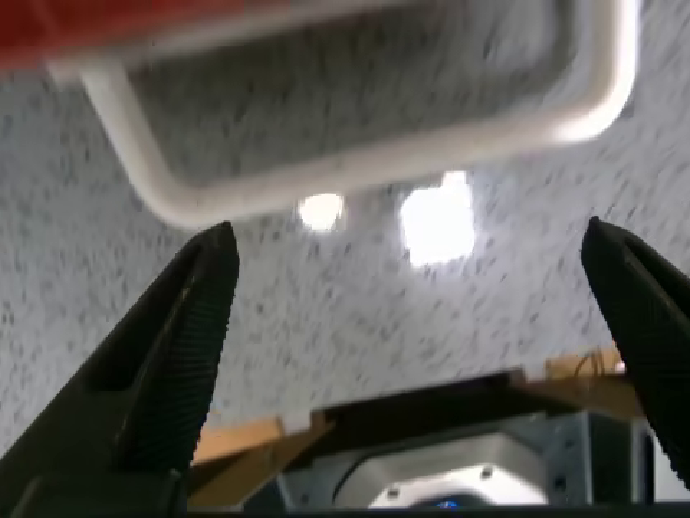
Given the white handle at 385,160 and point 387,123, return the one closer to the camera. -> The white handle at 385,160
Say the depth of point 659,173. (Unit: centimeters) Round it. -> ~17 cm
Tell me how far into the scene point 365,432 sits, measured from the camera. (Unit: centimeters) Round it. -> ~31 cm
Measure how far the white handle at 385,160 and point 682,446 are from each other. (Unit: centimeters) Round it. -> ~10 cm
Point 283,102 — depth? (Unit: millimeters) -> ~161 mm
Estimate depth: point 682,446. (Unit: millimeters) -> ~81 mm
